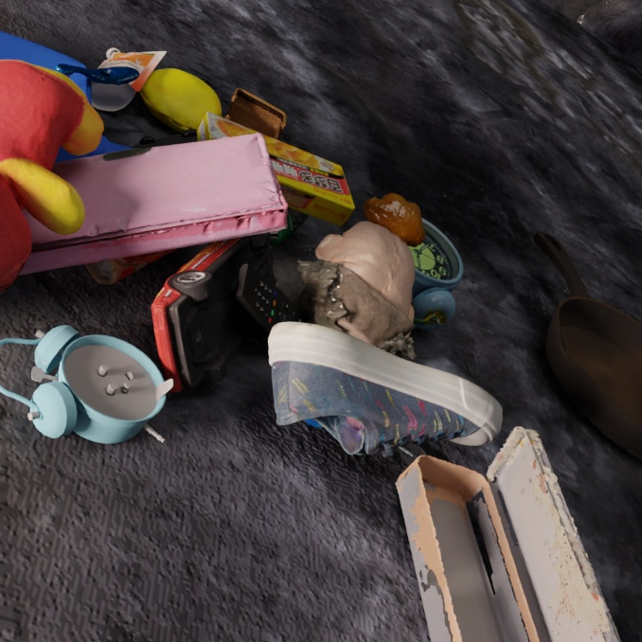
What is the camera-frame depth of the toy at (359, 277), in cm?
78.0
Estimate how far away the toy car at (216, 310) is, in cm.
68.5
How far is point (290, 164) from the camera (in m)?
0.81
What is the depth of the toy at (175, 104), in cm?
93.7
